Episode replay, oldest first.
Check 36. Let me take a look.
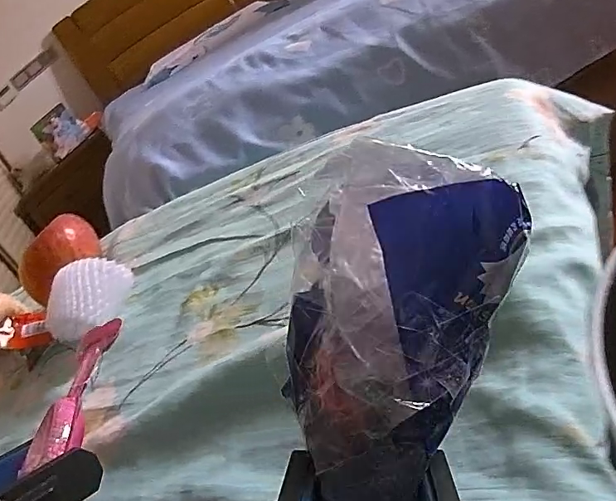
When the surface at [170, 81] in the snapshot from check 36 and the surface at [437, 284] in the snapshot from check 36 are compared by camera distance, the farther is the surface at [170, 81] in the snapshot from check 36.
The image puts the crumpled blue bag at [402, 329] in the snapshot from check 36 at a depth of 4.0 inches.
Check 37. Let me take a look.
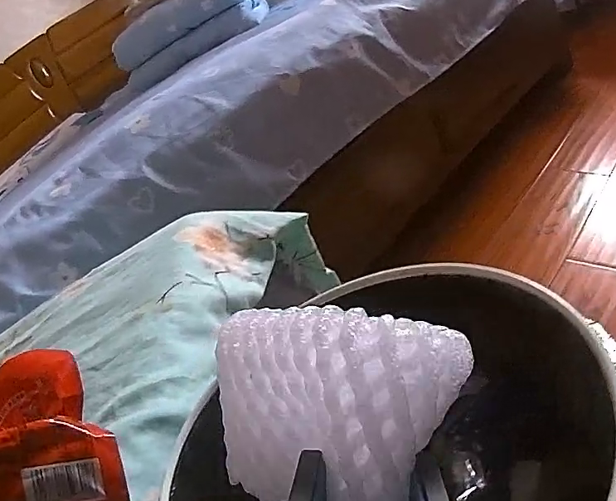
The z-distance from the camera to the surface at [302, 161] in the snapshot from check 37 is 32.7 inches.
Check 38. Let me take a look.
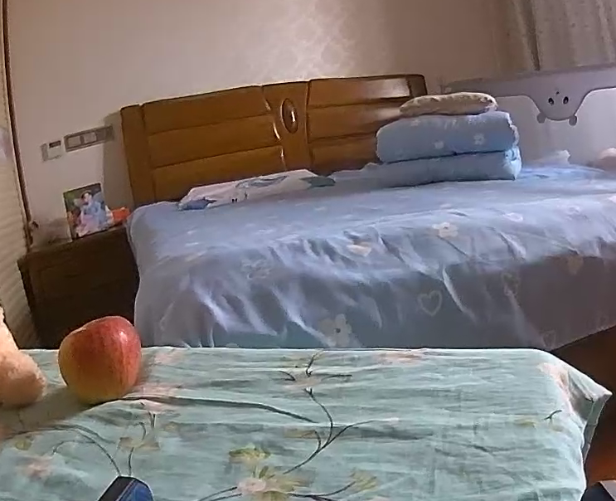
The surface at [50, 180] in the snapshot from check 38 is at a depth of 92.6 inches.
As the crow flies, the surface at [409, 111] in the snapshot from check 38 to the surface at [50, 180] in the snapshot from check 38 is 69.0 inches.
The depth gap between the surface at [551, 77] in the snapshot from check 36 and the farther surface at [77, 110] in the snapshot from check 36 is 62.3 inches.
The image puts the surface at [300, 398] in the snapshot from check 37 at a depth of 4.4 inches.
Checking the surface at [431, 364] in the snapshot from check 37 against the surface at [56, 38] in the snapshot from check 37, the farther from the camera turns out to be the surface at [56, 38] in the snapshot from check 37.
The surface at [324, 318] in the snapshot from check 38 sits 26.1 inches from the camera.
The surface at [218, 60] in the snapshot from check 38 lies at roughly 102.2 inches from the camera.
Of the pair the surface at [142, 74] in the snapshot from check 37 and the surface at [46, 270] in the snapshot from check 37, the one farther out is the surface at [142, 74] in the snapshot from check 37.
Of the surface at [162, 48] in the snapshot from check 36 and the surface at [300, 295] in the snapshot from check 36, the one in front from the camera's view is the surface at [300, 295] in the snapshot from check 36.
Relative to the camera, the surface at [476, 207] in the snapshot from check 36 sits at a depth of 4.2 inches.
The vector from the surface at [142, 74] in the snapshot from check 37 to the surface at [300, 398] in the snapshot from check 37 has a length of 73.4 inches.
